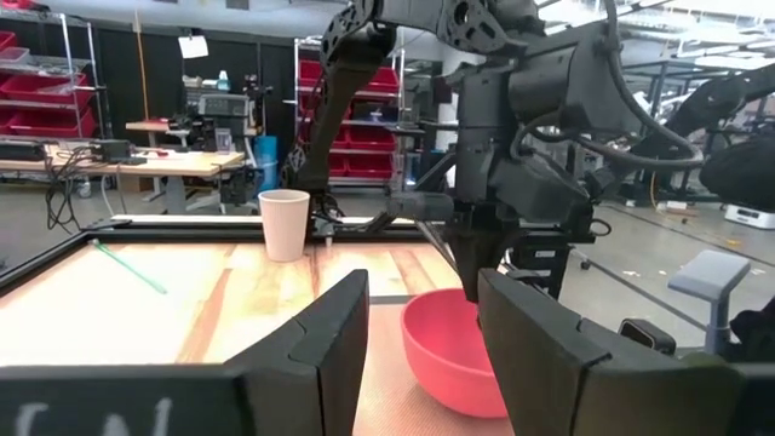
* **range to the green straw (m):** 0.594
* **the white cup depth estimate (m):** 0.632
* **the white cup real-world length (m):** 0.127
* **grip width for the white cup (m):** 0.070
